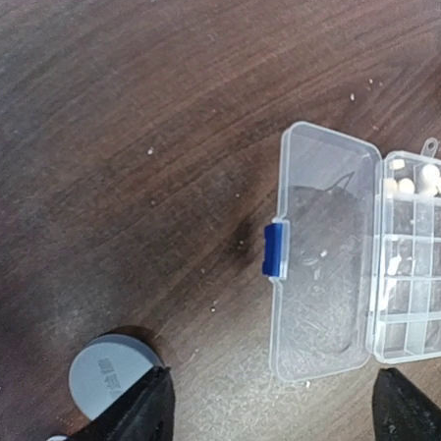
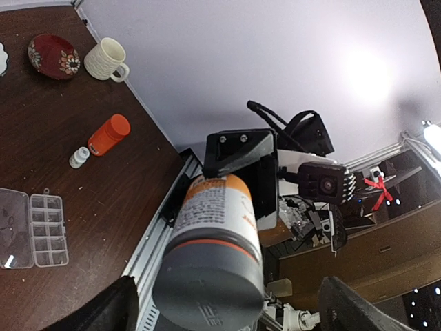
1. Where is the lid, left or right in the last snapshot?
Left
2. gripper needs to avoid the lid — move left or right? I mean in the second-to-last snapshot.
Left
